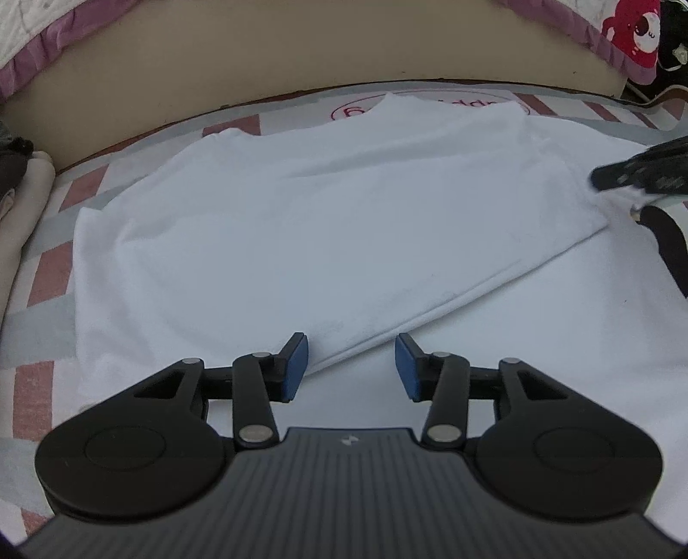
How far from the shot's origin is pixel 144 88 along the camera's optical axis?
0.980ft

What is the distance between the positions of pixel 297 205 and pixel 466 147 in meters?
0.152

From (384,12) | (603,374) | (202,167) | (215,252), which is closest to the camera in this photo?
(603,374)

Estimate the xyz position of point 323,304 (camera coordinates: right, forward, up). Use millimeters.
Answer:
(-11, 171, -16)

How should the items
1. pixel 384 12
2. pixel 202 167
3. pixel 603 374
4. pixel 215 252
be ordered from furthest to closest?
pixel 384 12
pixel 202 167
pixel 215 252
pixel 603 374

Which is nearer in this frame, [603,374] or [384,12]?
[603,374]

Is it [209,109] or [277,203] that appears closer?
[277,203]

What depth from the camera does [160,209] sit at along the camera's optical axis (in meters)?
0.220

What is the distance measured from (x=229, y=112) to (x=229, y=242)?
218 millimetres

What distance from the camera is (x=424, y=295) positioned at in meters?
0.170

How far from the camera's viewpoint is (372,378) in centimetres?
14.8

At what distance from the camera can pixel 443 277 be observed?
0.176 metres

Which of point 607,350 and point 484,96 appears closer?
point 607,350

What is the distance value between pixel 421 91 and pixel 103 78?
1.335 feet

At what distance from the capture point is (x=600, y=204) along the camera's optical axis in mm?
211

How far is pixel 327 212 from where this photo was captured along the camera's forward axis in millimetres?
207

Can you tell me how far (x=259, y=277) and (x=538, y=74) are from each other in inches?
21.73

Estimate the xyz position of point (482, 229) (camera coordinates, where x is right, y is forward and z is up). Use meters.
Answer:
(0.089, 0.195, 0.030)

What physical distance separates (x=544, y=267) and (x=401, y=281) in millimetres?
97

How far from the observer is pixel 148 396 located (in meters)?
0.075

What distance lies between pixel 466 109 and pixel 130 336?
1.116 feet

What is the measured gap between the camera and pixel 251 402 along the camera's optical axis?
0.074m

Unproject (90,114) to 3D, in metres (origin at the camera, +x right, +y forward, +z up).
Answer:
(-0.344, 0.290, 0.217)
